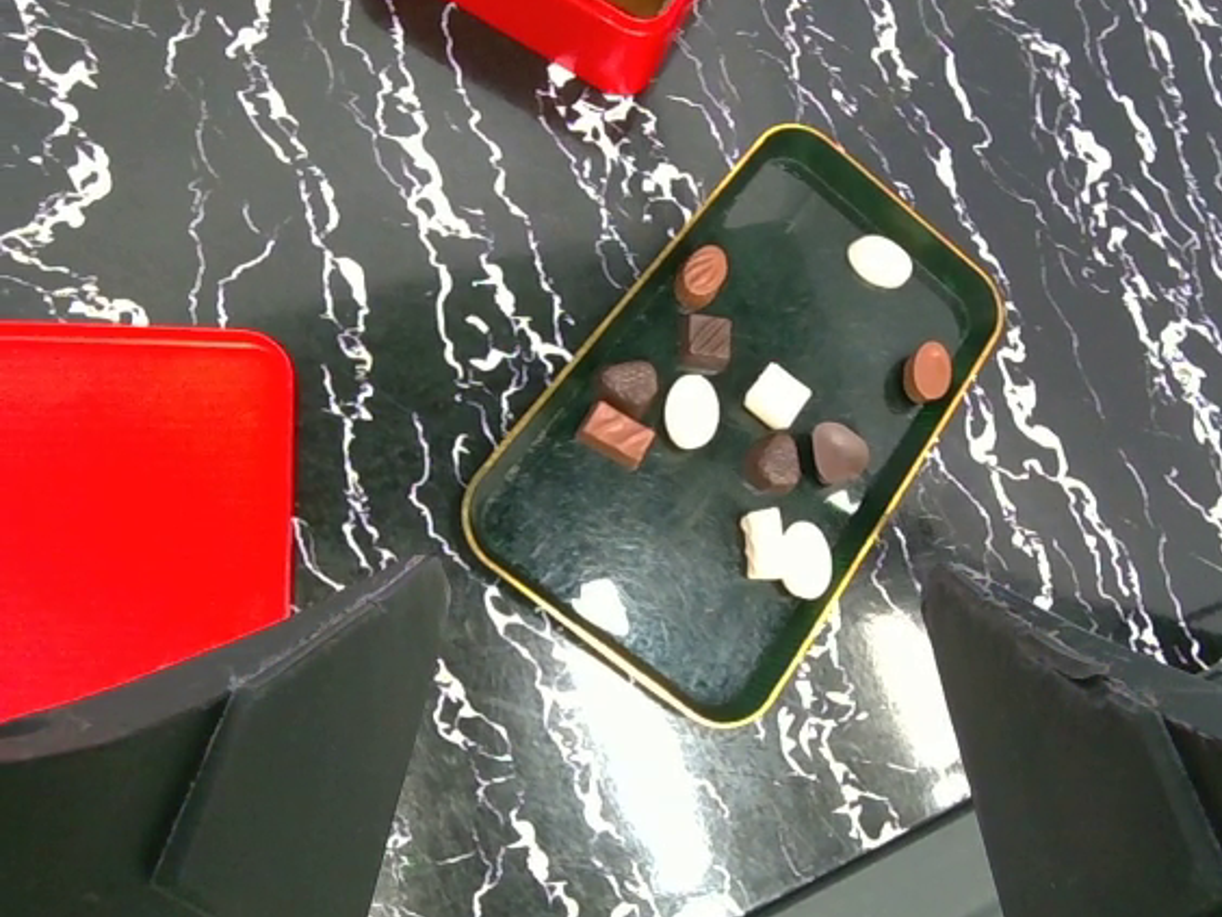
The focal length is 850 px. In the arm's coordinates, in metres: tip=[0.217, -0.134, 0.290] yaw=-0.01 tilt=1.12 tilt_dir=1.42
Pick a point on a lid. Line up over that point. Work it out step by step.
Lid: at (131, 499)
Going straight down, the gripper lands at: (523, 641)
Error right in the picture ≈ -0.177 m
Error up in the picture ≈ 0.056 m
Picture right, in the arm's axes = (cos(yaw), sin(yaw)) = (cos(-0.01), sin(-0.01)) = (1.000, -0.010)
Picture up, in the arm's axes = (-sin(yaw), cos(yaw)) = (0.010, 1.000)
Move = error right × picture right + error up × picture up = -0.177 × (1.000, -0.010) + 0.056 × (0.010, 1.000) = (-0.176, 0.058) m
Target = tip + move = (0.217, -0.134) + (-0.176, 0.058) = (0.041, -0.076) m
Distance to move = √((-0.176)² + 0.058²) = 0.185 m
Lined up before the move (within 0.02 m)? 0.185 ≥ 0.02, so no
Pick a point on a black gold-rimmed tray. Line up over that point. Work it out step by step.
Black gold-rimmed tray: at (631, 584)
Going straight down, the gripper lands at: (523, 641)
Error right in the picture ≈ 0.052 m
Error up in the picture ≈ 0.030 m
Picture right, in the arm's axes = (cos(yaw), sin(yaw)) = (cos(-0.01), sin(-0.01)) = (1.000, -0.010)
Picture up, in the arm's axes = (-sin(yaw), cos(yaw)) = (0.010, 1.000)
Move = error right × picture right + error up × picture up = 0.052 × (1.000, -0.010) + 0.030 × (0.010, 1.000) = (0.052, 0.029) m
Target = tip + move = (0.217, -0.134) + (0.052, 0.029) = (0.269, -0.105) m
Distance to move = √(0.052² + 0.029²) = 0.060 m
Lined up before the move (within 0.02 m)? 0.060 ≥ 0.02, so no
